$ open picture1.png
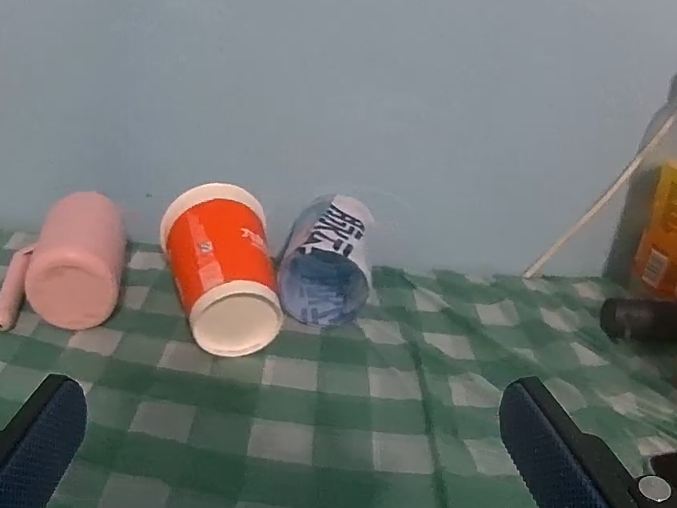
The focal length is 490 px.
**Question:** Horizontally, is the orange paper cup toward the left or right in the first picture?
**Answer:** left

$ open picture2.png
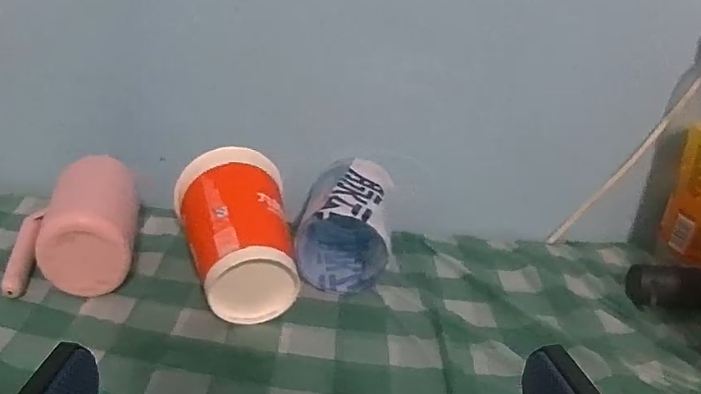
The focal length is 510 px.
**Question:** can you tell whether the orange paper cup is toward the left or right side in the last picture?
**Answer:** left

